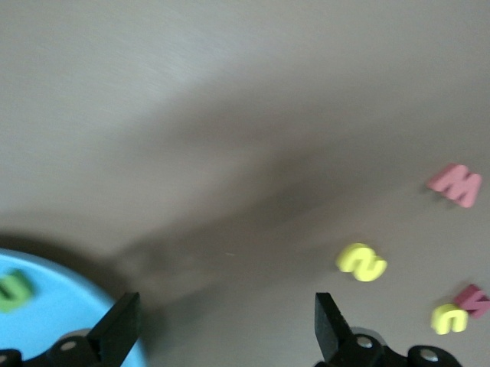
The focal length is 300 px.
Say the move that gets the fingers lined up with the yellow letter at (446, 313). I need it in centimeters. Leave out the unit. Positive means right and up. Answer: (17.5, -4.9)
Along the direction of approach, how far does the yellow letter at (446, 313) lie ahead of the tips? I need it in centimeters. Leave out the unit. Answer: 7.5
